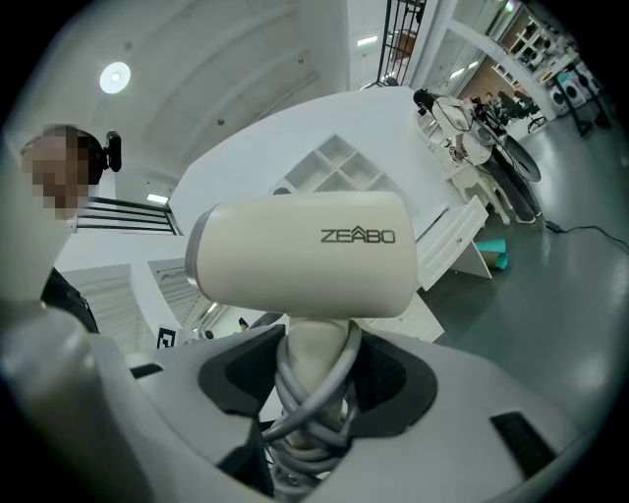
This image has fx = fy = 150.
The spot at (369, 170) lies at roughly 134 cm from the camera.
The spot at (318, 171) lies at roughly 151 cm from the camera.
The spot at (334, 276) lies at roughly 7 cm from the camera.
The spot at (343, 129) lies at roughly 144 cm from the camera.
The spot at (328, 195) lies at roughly 9 cm from the camera.
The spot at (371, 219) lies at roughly 7 cm from the camera.
